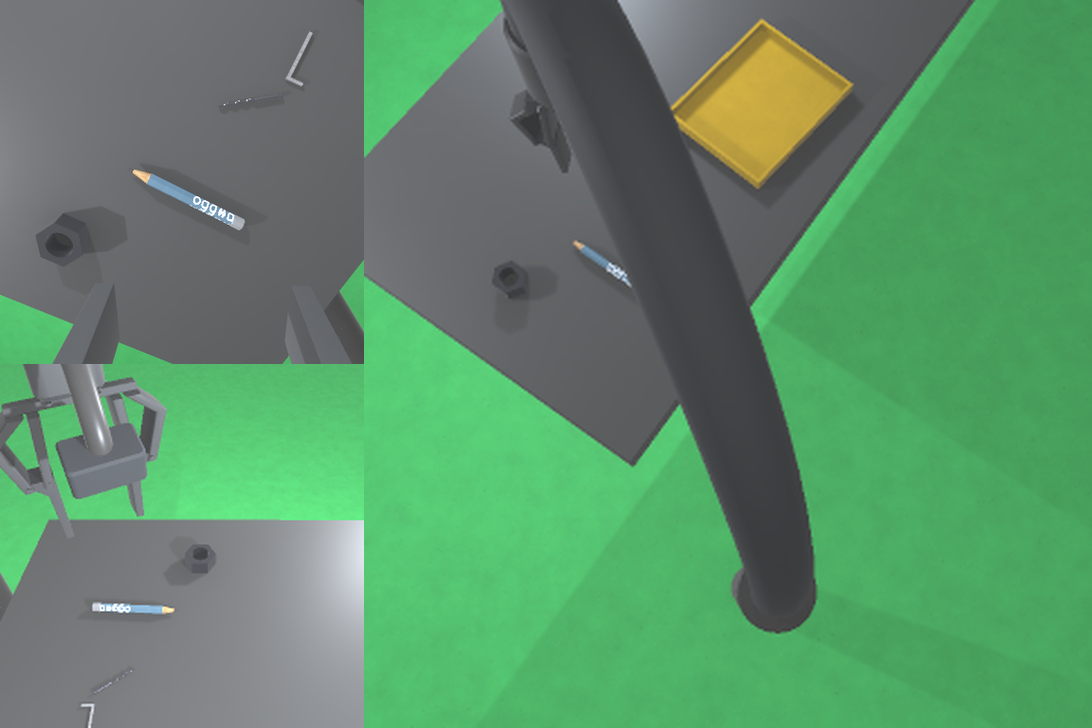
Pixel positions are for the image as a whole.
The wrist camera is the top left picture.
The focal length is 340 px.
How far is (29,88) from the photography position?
281mm

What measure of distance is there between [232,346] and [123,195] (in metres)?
0.200

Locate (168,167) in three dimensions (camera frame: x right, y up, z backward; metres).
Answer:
(-0.012, 0.013, -0.297)

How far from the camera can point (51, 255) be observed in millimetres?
309

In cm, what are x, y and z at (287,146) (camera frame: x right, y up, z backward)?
(8.9, 3.0, -28.5)

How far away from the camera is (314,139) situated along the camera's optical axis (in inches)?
11.11

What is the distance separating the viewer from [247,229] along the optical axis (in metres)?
0.313

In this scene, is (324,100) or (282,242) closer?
(324,100)

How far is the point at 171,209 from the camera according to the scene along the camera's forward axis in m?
0.310

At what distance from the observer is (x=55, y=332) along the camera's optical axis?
1.420 m

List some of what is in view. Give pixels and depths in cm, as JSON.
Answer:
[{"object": "nut", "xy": [56, 247], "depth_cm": 31.9}, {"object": "hex key", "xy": [297, 60], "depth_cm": 26.0}, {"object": "pencil", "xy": [190, 199], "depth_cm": 29.5}]

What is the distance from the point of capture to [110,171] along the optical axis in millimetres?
301

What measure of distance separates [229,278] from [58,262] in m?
0.161

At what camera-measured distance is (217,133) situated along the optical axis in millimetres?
285

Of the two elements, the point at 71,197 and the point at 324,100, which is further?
the point at 71,197

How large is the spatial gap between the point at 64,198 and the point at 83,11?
0.512 feet

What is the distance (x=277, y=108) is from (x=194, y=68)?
7.4cm
